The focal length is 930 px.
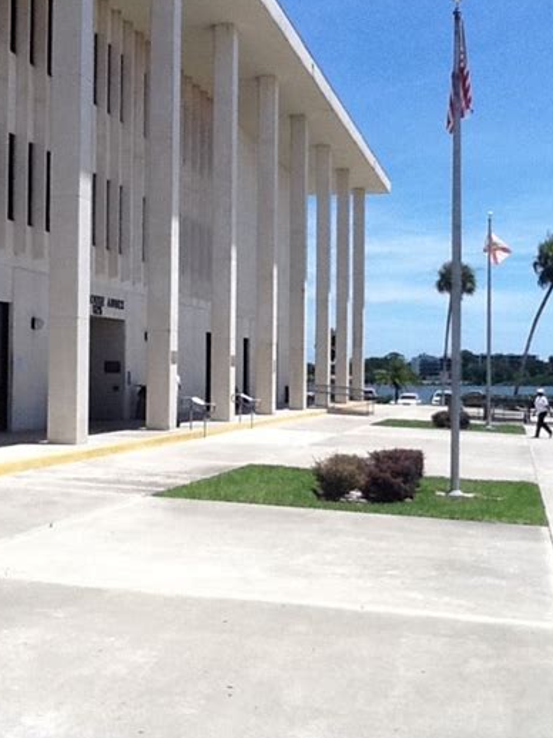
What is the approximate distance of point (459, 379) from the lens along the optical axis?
14079mm

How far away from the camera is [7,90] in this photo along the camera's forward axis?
2021cm

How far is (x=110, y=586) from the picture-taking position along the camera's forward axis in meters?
7.25

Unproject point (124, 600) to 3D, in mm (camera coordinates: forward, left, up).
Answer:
(6838, 1114, -1700)

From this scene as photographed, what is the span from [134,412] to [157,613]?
2133cm

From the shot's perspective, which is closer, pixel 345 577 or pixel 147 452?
pixel 345 577

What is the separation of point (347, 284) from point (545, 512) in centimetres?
3552

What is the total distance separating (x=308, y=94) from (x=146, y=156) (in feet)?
35.0

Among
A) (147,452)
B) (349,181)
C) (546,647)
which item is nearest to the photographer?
(546,647)

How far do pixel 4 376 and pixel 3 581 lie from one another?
1395cm

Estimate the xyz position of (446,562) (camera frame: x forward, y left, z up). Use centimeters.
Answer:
(878, -160, -182)

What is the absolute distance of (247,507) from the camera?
11645mm

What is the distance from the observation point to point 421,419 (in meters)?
39.2

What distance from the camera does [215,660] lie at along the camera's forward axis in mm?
5504

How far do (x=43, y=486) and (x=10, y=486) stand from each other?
44cm

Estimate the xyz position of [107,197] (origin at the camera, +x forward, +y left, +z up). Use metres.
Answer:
(25.67, 4.66, 4.74)

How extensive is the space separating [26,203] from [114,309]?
17.6 ft

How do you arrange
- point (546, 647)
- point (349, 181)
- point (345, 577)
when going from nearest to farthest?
point (546, 647) < point (345, 577) < point (349, 181)

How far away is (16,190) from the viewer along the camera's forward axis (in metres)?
20.8

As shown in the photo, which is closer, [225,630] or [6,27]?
[225,630]

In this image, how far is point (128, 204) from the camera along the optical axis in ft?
87.5

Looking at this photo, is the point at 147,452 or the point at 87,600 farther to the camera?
the point at 147,452

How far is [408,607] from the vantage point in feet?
22.9
